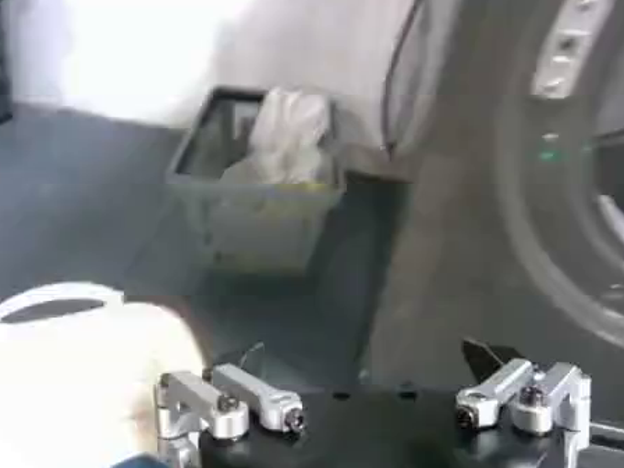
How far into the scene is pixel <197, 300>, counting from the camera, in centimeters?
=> 90.3 cm
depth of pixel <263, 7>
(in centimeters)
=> 119.9 cm
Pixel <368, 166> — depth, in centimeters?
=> 135.7 cm
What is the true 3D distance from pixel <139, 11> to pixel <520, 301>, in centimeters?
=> 119.2 cm
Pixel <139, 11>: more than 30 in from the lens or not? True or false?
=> True
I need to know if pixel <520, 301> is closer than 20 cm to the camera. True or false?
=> False
